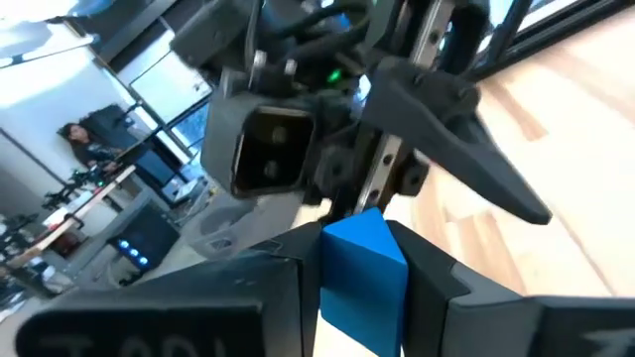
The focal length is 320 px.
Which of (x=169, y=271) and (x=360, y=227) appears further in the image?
(x=169, y=271)

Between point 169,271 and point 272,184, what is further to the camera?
point 169,271

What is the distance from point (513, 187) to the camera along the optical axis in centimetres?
11.2

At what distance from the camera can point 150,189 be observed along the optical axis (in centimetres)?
378.8

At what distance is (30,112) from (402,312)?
16.164 feet

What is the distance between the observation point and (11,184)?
10.589 ft

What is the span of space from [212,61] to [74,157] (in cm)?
453.5

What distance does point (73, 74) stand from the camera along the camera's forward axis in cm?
419.8

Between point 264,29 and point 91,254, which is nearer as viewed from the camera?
point 264,29

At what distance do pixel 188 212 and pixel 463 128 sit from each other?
408.7 centimetres

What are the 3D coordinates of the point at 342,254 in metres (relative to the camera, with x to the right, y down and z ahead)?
(0.006, 0.020, 0.090)

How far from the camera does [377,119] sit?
141 millimetres

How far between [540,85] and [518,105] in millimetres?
45

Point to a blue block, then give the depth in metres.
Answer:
(362, 278), 0.087 metres

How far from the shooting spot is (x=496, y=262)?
268 millimetres

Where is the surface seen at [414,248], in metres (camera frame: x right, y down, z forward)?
(0.024, 0.017, 0.083)

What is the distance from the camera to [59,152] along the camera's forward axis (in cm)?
363.3

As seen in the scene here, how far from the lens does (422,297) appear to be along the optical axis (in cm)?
7.0
